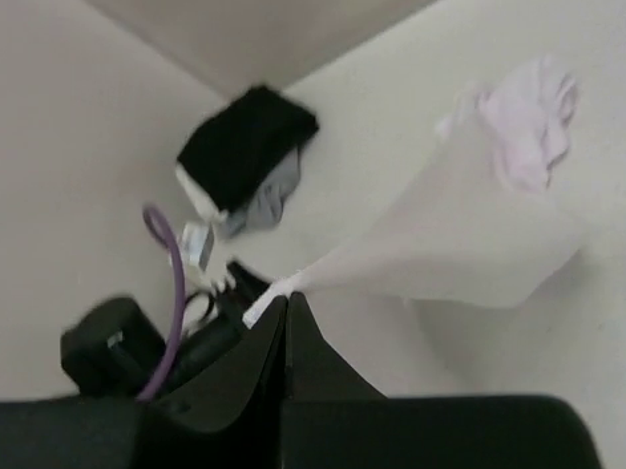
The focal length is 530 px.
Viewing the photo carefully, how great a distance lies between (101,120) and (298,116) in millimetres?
360

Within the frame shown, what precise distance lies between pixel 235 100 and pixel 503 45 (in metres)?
0.425

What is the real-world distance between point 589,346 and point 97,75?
84.6 cm

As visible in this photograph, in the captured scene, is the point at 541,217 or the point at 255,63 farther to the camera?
the point at 255,63

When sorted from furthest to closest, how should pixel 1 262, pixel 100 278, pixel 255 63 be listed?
pixel 255 63 > pixel 100 278 > pixel 1 262

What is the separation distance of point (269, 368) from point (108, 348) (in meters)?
0.326

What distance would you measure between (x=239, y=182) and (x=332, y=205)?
15.9cm

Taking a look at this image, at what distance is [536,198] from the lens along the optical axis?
44.7cm

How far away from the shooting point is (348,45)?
2.682ft

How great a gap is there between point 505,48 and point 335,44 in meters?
0.359

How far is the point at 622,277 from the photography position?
373 millimetres

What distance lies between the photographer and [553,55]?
50.4 centimetres

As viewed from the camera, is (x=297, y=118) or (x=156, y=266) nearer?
(x=297, y=118)

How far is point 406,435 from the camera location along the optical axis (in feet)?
0.106

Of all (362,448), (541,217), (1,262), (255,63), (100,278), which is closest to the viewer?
(362,448)

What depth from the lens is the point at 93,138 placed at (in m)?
0.870

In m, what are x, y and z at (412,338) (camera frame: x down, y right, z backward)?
(0.097, 0.093, -0.491)

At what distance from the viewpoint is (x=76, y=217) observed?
832 millimetres

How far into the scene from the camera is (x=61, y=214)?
0.817 meters

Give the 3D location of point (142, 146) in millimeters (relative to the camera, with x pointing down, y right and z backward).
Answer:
(-156, -304, -929)

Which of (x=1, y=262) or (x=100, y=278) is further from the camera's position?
(x=100, y=278)

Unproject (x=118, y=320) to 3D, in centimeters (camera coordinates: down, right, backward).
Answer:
(6.4, -14.4, -38.4)

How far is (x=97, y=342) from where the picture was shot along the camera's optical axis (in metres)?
0.378
